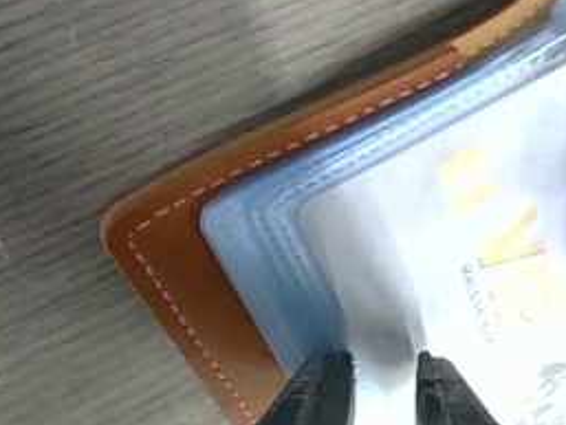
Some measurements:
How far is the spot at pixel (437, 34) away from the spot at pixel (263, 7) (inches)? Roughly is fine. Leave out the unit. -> 1
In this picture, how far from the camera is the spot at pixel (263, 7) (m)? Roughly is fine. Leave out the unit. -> 0.12
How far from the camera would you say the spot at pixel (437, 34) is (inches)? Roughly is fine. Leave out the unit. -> 5
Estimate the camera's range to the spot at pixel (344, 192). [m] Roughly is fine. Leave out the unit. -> 0.13
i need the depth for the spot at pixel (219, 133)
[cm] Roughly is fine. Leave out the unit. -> 13
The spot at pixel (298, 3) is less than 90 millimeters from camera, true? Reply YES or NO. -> NO
